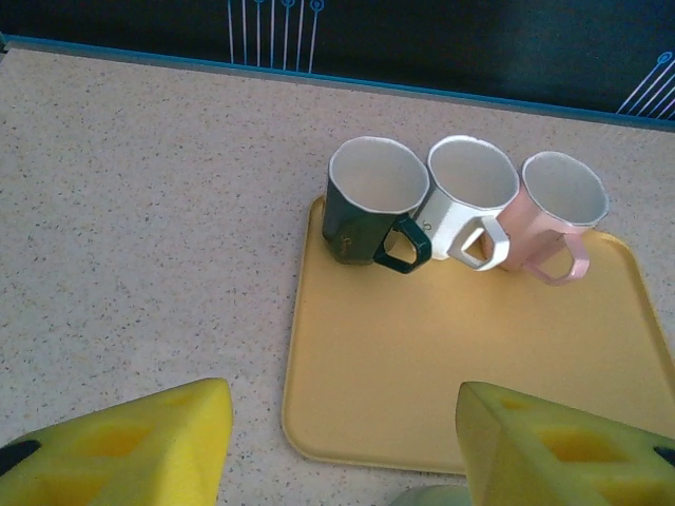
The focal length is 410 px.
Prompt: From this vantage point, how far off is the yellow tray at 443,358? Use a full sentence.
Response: Along the camera's viewing axis, the yellow tray at 443,358 is 380 mm out.

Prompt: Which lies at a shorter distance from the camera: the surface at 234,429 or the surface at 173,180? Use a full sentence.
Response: Between the surface at 234,429 and the surface at 173,180, the one that comes first in depth is the surface at 234,429.

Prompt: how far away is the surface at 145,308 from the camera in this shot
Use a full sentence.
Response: The surface at 145,308 appears at a camera distance of 364 mm.

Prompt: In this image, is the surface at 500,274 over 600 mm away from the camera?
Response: No.

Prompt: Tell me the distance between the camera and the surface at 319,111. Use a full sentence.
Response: The range from the camera to the surface at 319,111 is 537 mm.

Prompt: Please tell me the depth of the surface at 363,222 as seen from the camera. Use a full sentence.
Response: The estimated depth of the surface at 363,222 from the camera is 332 mm.

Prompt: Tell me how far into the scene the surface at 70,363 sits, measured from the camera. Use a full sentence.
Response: The surface at 70,363 appears at a camera distance of 332 mm.

